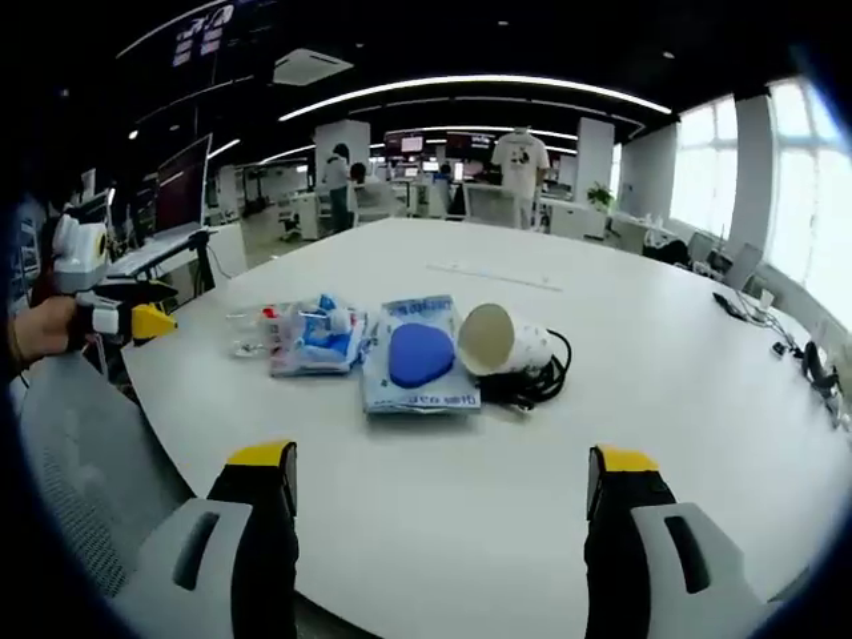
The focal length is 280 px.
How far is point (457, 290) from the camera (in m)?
0.50
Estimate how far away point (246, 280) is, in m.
0.55
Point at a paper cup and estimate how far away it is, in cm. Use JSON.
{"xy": [498, 342], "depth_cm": 24.8}
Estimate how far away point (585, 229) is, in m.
2.73
